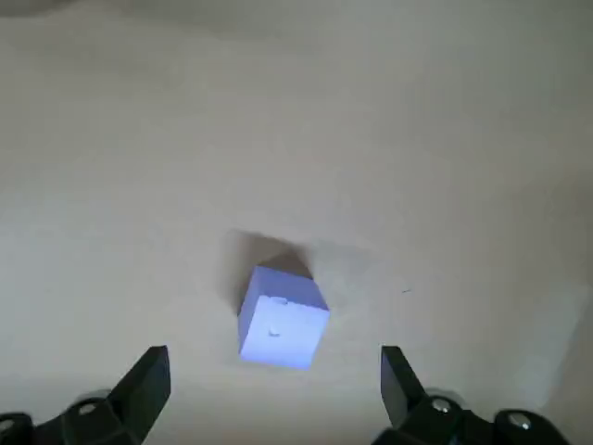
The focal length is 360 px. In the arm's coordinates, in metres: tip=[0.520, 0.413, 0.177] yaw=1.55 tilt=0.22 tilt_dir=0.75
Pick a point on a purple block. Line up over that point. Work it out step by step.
Purple block: pixel (283, 318)
Going straight down, the gripper lands at: (259, 234)
Offset right in the picture: about 0.013 m
Offset up in the picture: about -0.052 m
Picture right, in the arm's axes = (cos(yaw), sin(yaw)) = (cos(1.55), sin(1.55)) = (0.021, 1.000)
Picture up, in the arm's axes = (-sin(yaw), cos(yaw)) = (-1.000, 0.021)
Move = offset right * picture right + offset up * picture up = 0.013 * (0.021, 1.000) + (-0.052) * (-1.000, 0.021) = (0.052, 0.012) m
Target = tip + move = (0.520, 0.413) + (0.052, 0.012) = (0.572, 0.425) m
Length of the move = sqrt(0.052^2 + 0.012^2) = 0.053 m
Lined up before the move (within 0.02 m)? 0.053 >= 0.02, so no
